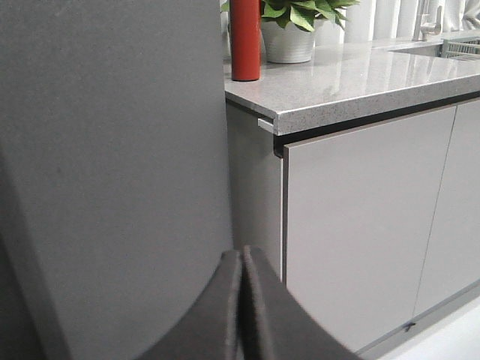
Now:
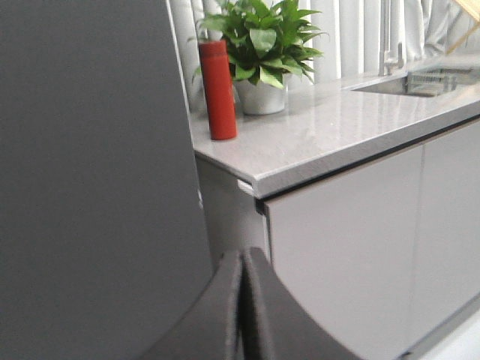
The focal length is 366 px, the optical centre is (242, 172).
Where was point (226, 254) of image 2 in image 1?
on the gripper
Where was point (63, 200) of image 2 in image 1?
[78, 96]
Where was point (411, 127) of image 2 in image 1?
[446, 83]
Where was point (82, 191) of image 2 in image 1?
[99, 90]
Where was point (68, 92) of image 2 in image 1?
out of view
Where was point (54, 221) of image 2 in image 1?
[67, 117]
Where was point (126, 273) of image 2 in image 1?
[137, 187]
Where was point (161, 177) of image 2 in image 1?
[181, 91]
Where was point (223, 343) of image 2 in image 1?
on the gripper
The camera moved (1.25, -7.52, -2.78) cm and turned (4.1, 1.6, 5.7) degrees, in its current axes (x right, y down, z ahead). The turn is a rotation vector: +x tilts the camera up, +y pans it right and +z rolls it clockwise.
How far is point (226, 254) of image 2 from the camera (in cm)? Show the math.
Match in image 1: it moves with the camera, so can't triangulate
Depth ≈ 11.0 cm
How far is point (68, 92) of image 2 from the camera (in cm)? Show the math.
Match in image 1: out of view, so can't triangulate
Depth ≈ 44.2 cm
